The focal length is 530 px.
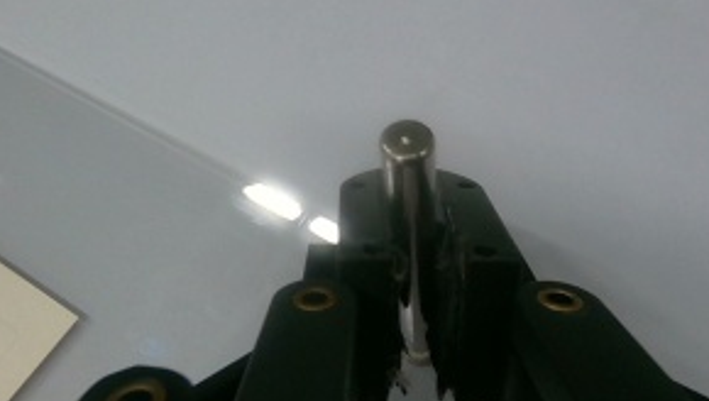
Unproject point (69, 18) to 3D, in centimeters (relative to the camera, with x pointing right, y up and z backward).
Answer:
(-11.5, 7.4, -21.2)

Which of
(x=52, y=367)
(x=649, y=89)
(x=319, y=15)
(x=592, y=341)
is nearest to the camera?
(x=592, y=341)

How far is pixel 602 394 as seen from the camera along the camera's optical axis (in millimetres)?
55

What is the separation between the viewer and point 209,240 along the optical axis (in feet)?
0.460

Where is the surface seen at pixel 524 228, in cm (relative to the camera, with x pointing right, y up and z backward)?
(4.1, -0.7, -12.8)

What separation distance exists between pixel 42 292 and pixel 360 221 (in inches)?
3.96

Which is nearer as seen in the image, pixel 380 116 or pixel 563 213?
pixel 563 213

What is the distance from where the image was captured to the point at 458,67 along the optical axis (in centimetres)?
16.2

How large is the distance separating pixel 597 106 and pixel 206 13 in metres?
0.141

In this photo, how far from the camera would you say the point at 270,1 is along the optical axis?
0.647ft

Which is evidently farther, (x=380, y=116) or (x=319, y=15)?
(x=319, y=15)

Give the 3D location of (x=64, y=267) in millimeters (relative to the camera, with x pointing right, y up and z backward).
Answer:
(-78, -18, -142)

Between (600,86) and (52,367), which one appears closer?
(52,367)

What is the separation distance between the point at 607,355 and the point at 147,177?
0.133 metres

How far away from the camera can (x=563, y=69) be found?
0.510ft

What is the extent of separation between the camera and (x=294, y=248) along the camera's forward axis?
13.5 cm

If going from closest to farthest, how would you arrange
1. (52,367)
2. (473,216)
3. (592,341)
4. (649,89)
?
(592,341) → (473,216) → (52,367) → (649,89)

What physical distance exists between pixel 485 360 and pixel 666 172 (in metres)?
0.085

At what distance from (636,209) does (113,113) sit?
0.158 m

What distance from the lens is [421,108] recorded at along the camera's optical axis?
0.508 ft

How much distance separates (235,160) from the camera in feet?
0.508

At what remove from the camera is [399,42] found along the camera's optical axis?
6.80 inches

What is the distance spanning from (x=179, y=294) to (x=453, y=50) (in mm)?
109
